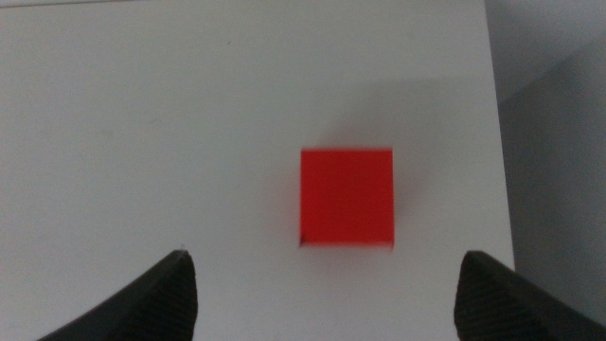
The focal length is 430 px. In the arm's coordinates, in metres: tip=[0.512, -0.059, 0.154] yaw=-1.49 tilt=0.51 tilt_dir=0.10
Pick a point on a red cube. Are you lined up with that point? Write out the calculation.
Red cube: at (347, 198)
Spot straight below the gripper: (317, 257)
Error right in the picture ≈ 0.015 m
Error up in the picture ≈ 0.033 m
Picture right, in the arm's axes = (cos(yaw), sin(yaw)) = (cos(-1.49), sin(-1.49)) = (0.081, -0.997)
Picture up, in the arm's axes = (-sin(yaw), cos(yaw)) = (0.997, 0.081)
Move = error right × picture right + error up × picture up = 0.015 × (0.081, -0.997) + 0.033 × (0.997, 0.081) = (0.034, -0.012) m
New position = tip + move = (0.512, -0.059) + (0.034, -0.012) = (0.546, -0.071) m
Length of the move = √(0.034² + (-0.012)²) = 0.036 m
Lined up (within 0.02 m)? 0.036 ≥ 0.02, so no
